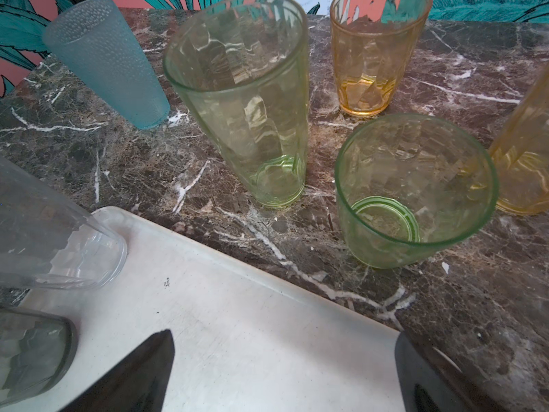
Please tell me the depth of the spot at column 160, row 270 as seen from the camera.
About 23.1 centimeters

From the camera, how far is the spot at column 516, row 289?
About 16.9 centimeters

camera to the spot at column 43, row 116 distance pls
About 39.4 centimeters

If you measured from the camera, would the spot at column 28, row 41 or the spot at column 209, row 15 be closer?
The spot at column 209, row 15

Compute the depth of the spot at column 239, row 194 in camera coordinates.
About 25.6 centimeters

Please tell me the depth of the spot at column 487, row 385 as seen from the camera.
About 14.9 centimeters

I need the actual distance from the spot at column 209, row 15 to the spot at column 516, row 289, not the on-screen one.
About 28.5 centimeters

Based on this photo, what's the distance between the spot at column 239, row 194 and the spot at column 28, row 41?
About 60.9 centimeters

